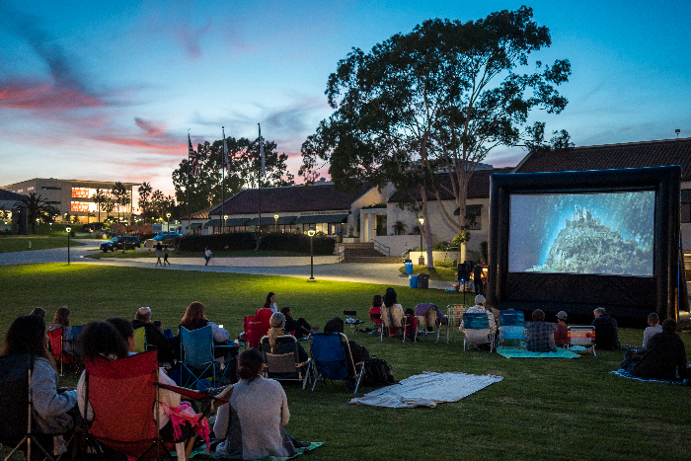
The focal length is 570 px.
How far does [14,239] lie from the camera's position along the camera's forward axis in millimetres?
57382

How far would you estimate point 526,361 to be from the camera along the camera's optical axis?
9824mm

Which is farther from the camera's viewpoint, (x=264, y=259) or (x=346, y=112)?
(x=264, y=259)

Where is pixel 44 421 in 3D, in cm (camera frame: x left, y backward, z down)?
(214, -408, 136)

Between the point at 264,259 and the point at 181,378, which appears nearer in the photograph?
the point at 181,378

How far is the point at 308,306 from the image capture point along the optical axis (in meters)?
18.2

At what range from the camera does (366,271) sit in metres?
32.1

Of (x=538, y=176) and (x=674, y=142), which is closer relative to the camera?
(x=538, y=176)

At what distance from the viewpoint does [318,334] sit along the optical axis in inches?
299

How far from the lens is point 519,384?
7.96 meters

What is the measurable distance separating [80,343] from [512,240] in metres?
14.1

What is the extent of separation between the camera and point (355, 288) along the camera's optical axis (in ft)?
78.9

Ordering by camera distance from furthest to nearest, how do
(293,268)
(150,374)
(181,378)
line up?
(293,268), (181,378), (150,374)

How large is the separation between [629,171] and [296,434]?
486 inches

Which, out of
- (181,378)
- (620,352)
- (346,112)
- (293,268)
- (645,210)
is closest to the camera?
(181,378)

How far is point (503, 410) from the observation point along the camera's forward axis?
6559 mm

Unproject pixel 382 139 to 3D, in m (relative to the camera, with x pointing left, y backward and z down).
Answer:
(-1.88, -28.96, -4.60)

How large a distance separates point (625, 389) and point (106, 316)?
13255mm

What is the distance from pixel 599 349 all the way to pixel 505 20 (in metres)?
17.9

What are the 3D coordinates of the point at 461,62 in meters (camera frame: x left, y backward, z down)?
(-5.27, -25.99, -7.63)

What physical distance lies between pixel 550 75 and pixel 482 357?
19214mm

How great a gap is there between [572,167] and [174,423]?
32.2m

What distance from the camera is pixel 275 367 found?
7.53 m
